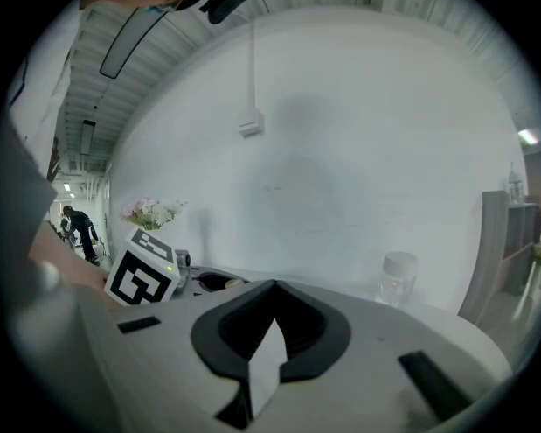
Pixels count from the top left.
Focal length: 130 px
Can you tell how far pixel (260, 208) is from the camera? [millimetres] about 475 mm
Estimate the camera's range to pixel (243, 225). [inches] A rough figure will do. about 20 in
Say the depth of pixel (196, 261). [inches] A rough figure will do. about 24 in
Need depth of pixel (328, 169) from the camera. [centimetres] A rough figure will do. about 39 cm
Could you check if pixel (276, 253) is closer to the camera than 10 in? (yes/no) no
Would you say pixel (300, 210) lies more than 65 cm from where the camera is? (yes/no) no
